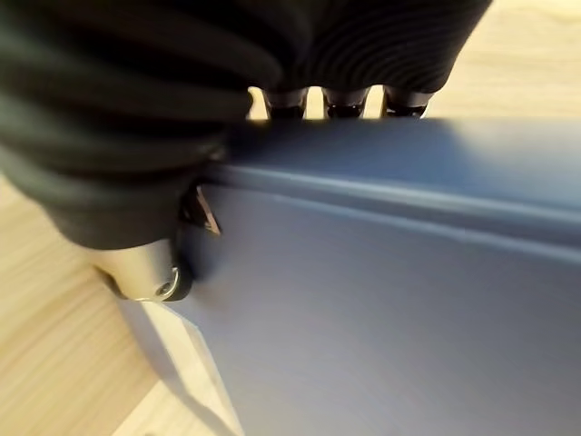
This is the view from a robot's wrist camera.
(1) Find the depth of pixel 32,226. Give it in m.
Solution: Around 0.154 m
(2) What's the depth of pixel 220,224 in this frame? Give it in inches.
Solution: Around 3.5 in
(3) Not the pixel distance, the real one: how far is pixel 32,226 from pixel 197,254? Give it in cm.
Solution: Around 11.3 cm
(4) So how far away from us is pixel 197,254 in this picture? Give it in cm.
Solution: Around 10.5 cm
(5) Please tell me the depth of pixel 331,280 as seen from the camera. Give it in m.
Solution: Around 0.076 m
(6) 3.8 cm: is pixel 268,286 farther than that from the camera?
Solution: Yep
